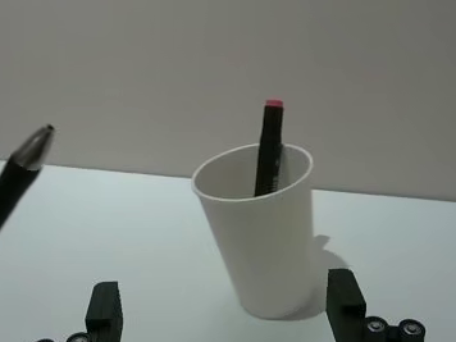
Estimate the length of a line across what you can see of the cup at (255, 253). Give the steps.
Actual size ≈ 13.1 cm
Edge pixels: (251, 145), (258, 317)
Size in the image = √((258 − 251)² + (317 − 145)²) = 172 px
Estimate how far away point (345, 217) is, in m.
0.478
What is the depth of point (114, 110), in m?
0.653
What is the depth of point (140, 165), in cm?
67.4
